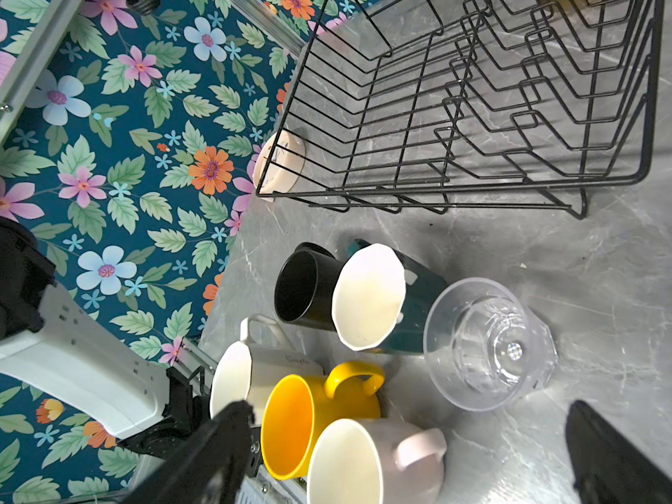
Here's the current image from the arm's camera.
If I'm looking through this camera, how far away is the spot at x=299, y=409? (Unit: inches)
About 15.0 in
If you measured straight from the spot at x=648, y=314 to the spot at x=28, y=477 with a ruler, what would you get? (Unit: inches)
About 37.6 in
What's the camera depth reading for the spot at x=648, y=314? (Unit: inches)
About 8.3 in
